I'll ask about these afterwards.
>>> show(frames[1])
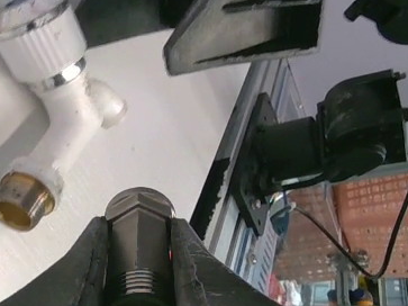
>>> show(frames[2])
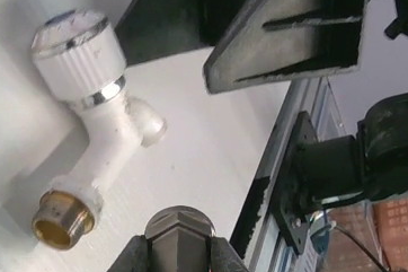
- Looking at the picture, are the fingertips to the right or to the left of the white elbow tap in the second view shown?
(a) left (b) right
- b
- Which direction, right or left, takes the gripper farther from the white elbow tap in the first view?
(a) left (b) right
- b
